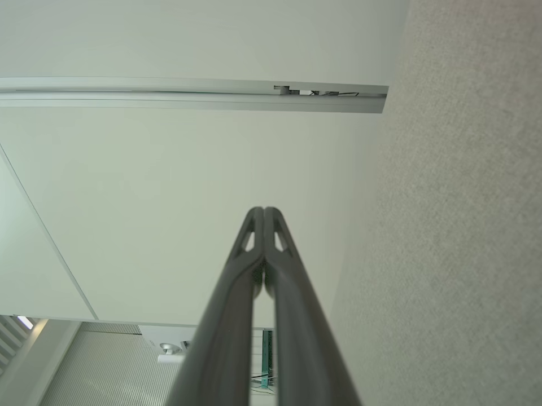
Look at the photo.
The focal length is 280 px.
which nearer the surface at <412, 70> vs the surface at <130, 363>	the surface at <412, 70>
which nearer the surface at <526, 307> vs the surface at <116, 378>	the surface at <526, 307>
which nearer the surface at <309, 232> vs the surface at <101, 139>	the surface at <101, 139>
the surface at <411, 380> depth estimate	24.8 cm
